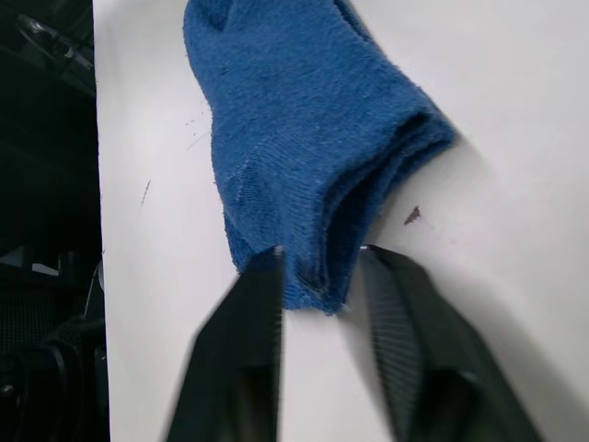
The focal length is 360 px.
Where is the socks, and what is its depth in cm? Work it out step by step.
Position in the image: (294, 130)
Endpoints: (213, 167), (444, 117)
Size in the image = sqrt((444 - 213)^2 + (167 - 117)^2) = 236 px
Real size ≈ 8.3 cm
Distance from the camera = focal length * real size / size in the image = 360 * 8.3 / 236 = 12.7 cm
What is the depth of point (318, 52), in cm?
13.1
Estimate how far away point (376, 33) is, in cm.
14.0
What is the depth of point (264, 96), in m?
0.14
